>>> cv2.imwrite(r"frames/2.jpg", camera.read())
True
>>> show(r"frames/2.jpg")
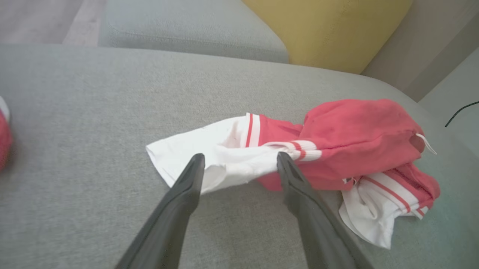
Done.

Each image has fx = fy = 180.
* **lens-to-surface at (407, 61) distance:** 62 centimeters
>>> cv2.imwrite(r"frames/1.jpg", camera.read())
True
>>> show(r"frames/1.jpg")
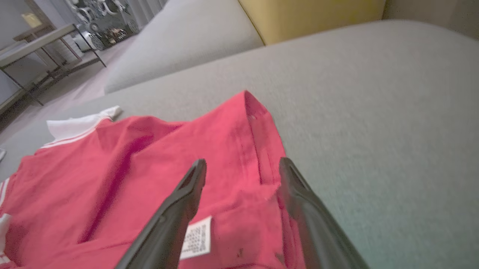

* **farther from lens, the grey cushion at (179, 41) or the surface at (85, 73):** The surface at (85, 73)
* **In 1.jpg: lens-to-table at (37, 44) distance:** 144 centimeters
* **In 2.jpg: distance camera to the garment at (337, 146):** 12 centimeters
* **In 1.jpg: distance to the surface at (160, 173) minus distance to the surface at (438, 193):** 6 centimeters
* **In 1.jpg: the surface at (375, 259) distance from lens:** 12 centimeters
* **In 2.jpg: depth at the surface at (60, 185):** 13 centimeters
